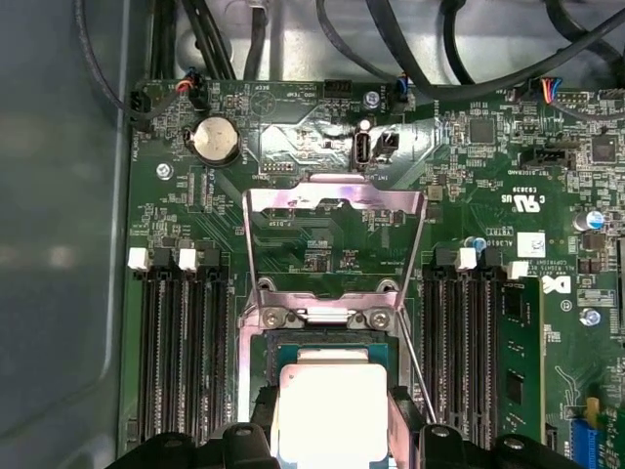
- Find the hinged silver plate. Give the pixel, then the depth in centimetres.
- (332, 209), 18 cm
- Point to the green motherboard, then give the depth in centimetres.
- (294, 147), 18 cm
